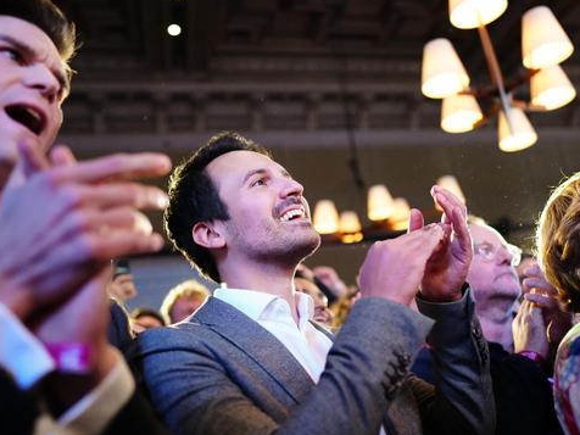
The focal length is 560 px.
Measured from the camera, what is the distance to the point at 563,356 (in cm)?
115

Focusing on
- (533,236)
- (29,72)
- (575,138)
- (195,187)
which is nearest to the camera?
(29,72)

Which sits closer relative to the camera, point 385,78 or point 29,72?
point 29,72

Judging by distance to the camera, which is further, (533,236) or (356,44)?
(356,44)

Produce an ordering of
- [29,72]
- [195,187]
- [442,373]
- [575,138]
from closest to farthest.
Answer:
[29,72], [442,373], [195,187], [575,138]

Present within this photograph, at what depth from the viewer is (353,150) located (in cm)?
650

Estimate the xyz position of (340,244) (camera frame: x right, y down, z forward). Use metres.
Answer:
(0.46, 0.24, 4.98)

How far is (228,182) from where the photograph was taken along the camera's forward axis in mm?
1528

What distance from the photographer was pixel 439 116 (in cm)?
669

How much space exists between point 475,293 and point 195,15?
12.4ft

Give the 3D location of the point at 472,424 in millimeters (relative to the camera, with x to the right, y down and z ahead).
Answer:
(415, 472, 1242)

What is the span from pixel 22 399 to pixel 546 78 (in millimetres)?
3370

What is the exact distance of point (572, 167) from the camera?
4.15 meters

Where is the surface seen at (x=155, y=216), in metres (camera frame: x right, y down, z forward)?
(-1.34, -0.01, 5.66)

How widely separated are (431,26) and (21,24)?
5336mm

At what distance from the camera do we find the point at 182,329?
3.74ft

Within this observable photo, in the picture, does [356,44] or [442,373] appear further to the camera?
[356,44]

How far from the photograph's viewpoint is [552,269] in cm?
154

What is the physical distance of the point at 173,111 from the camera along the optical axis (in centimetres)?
629

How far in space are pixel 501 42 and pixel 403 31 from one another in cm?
104

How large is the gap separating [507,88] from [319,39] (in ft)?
9.46

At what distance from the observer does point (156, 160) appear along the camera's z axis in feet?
2.16

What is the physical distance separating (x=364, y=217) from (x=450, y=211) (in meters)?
5.00
